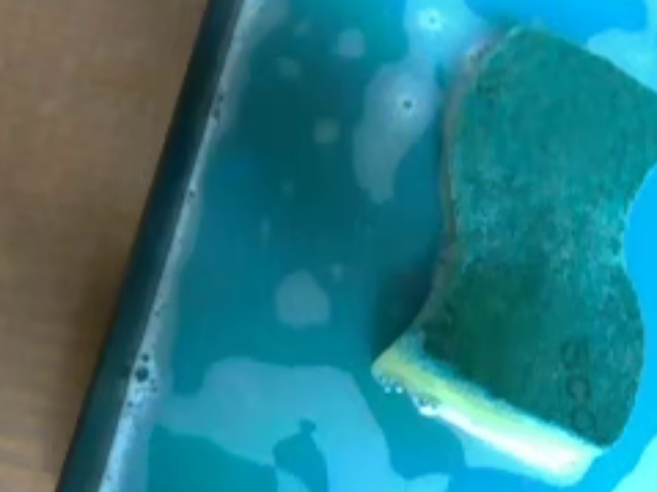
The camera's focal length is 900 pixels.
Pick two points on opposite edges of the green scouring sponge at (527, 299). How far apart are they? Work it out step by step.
Actual size ≈ 11.9 cm
Edge pixels: (487, 440), (598, 55)
Size in pixels = √((598 - 487)² + (440 - 55)²) = 401 px
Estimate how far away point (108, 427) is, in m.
0.24
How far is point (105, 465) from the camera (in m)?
0.24
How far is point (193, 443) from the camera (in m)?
0.25
